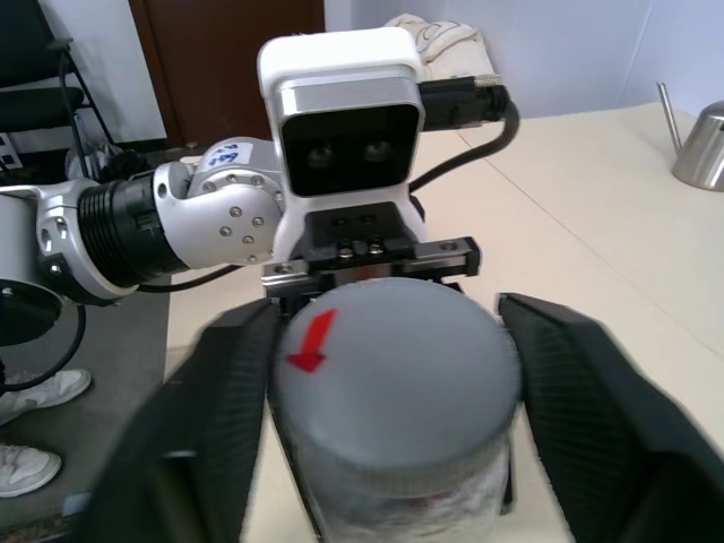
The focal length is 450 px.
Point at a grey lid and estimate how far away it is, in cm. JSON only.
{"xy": [403, 410], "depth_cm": 7.8}
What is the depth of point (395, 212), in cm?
15.2
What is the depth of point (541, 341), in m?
0.081
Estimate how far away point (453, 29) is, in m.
1.019
